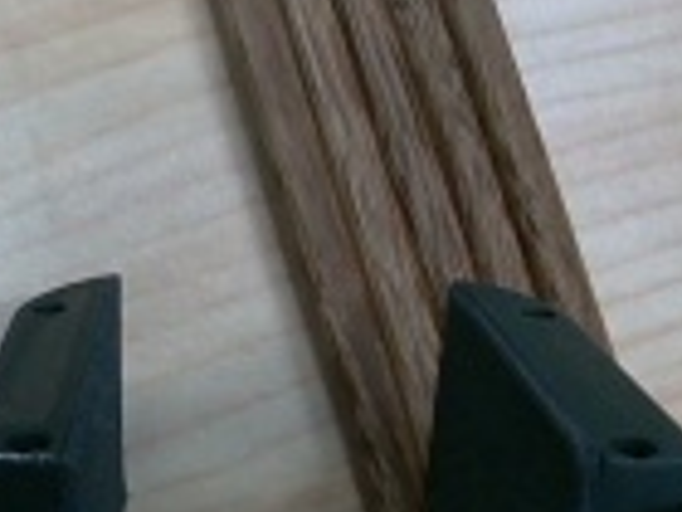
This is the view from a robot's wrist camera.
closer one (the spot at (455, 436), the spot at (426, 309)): spot at (455, 436)
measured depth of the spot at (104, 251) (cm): 12
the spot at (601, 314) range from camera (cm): 13
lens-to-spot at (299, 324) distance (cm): 12
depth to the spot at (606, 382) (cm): 8
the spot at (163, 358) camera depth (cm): 11
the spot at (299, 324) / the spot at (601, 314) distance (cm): 4
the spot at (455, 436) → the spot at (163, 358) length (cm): 4
